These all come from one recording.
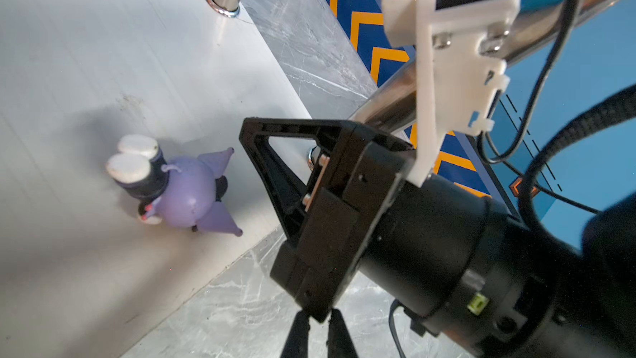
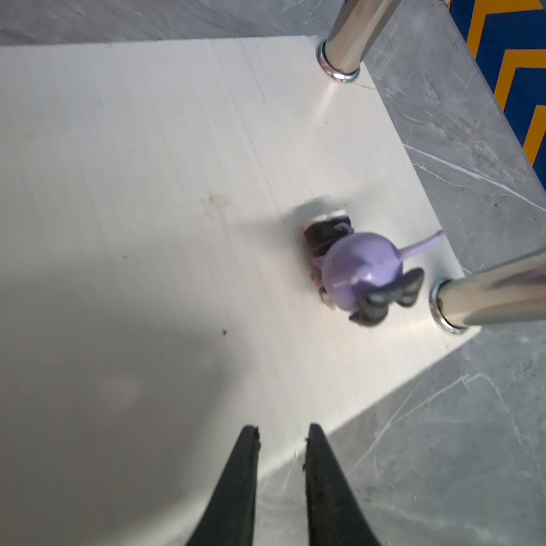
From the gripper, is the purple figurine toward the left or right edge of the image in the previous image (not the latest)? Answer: left
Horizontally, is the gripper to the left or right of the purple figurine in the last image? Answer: left
